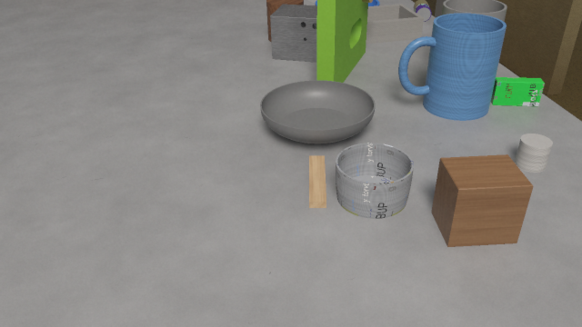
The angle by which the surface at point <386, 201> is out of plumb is 3°.
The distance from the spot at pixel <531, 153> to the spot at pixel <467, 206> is 5.5 in.
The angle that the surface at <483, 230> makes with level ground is 90°.
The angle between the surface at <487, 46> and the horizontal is 90°.
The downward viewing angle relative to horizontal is 32°.
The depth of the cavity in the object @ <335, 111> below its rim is 1.0 in.
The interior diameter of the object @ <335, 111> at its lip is 4.7 in.
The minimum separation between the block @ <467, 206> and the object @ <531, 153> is 3.0 in.
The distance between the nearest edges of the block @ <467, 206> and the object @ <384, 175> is 0.8 in.
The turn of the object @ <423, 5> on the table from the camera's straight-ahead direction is 8°.
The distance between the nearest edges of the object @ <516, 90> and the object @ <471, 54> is 0.2 in.
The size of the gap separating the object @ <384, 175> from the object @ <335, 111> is 1.6 in.
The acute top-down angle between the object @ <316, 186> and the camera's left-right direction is 88°.
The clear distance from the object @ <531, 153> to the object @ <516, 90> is 4.5 in.
